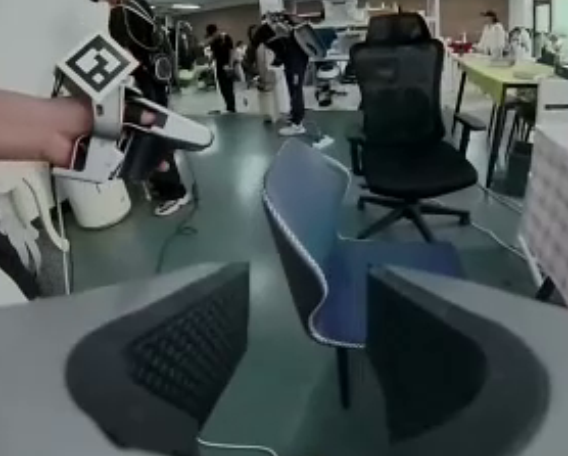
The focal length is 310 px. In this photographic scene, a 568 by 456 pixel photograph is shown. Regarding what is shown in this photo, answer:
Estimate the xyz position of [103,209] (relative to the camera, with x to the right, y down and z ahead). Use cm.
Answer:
(-119.7, -6.3, 196.9)

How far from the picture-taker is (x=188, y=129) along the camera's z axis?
35.8 centimetres

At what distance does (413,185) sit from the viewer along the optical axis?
4.104 ft

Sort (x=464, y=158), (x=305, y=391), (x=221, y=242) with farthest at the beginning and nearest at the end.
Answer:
(x=221, y=242), (x=464, y=158), (x=305, y=391)

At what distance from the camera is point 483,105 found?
10.919 feet

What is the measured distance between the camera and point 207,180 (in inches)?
101.66

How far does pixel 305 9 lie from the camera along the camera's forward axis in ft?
11.534

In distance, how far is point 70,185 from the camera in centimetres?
184.4

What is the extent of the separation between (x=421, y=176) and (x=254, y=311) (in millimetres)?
952

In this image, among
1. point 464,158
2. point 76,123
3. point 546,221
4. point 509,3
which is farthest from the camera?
point 509,3

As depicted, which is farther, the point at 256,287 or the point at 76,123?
the point at 256,287

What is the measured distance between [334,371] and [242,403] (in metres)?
0.342

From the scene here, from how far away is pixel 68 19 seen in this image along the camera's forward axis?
1.796 m

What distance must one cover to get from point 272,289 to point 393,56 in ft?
4.349

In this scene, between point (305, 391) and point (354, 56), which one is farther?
point (354, 56)

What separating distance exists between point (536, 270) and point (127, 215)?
96.91 inches

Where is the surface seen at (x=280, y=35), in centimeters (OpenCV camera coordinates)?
(-5.9, -187.2, 265.4)

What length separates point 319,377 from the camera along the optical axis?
3.819 ft

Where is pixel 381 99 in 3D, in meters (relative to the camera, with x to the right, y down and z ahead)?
(0.515, -0.657, 1.476)

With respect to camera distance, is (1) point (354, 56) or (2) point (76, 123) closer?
(2) point (76, 123)

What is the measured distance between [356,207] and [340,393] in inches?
45.60

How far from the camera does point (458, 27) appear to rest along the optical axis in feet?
14.985

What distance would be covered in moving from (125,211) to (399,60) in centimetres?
203.3
